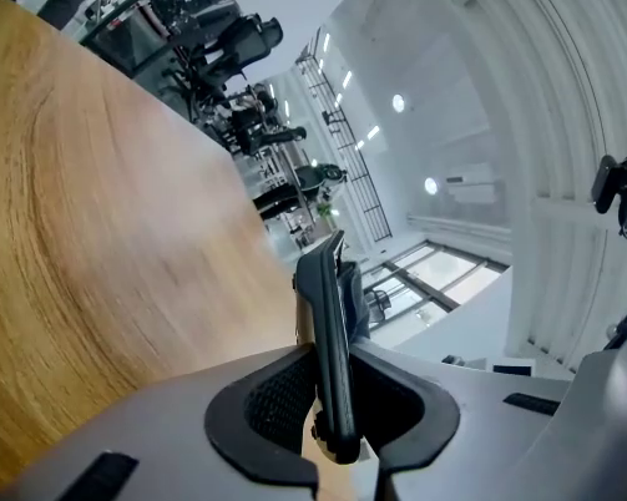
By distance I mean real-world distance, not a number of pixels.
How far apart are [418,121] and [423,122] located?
0.645 ft

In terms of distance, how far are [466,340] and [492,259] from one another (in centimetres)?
286.7

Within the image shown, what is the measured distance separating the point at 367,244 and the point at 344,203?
1738 millimetres

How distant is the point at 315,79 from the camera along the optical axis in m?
5.26

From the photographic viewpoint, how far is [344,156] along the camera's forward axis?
19.862 ft

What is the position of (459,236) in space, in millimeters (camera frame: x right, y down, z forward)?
(4228, -430, 4627)

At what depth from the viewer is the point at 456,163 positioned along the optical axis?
4061 mm

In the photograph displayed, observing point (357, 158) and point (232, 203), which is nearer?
point (232, 203)

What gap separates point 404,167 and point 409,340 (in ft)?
18.68

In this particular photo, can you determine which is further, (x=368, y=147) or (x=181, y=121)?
(x=368, y=147)

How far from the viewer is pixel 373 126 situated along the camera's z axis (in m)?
5.79

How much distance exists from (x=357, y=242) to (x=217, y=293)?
263.89 inches

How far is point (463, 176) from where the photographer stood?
4.05 metres

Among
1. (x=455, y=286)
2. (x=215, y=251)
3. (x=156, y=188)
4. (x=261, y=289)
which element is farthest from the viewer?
(x=455, y=286)

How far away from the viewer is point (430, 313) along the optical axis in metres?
3.46

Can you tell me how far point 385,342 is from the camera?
3.41 metres

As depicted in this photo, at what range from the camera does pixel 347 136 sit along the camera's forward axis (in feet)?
19.75

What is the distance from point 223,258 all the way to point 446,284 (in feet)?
15.96

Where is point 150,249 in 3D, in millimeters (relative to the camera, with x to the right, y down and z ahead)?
(-197, -1, 190)

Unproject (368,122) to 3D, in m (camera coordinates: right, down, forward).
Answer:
(1.883, -4.529, 5.774)

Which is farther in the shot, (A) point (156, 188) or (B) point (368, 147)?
(B) point (368, 147)

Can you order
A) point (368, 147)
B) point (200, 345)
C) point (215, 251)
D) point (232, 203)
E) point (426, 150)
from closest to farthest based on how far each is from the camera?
point (200, 345) → point (215, 251) → point (232, 203) → point (426, 150) → point (368, 147)

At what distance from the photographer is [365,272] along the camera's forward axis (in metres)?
6.00
